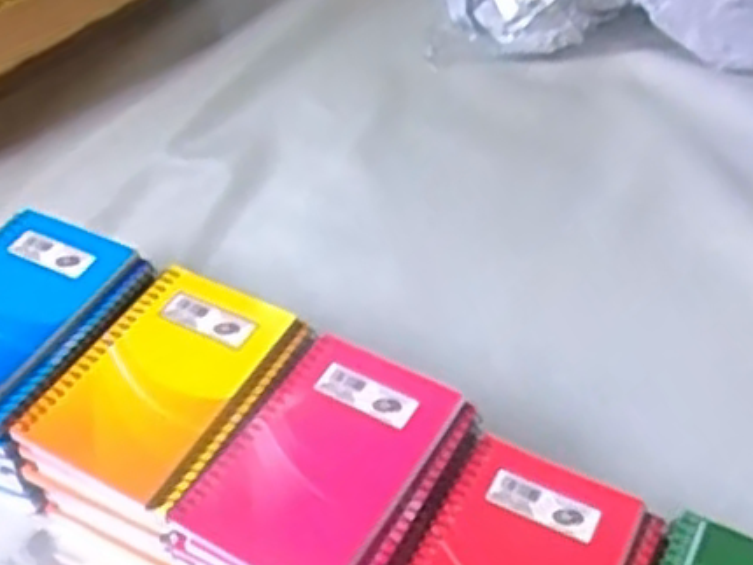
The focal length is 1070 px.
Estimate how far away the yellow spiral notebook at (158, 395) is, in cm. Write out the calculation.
Opposite edges: (240, 292), (70, 490)
True size ≈ 13.1 cm
Apparent size = √((240 − 70)² + (490 − 292)²) = 261 px
Depth = focal length × true size ÷ apparent size = 1070 × 13.1 ÷ 261 = 53.7 cm
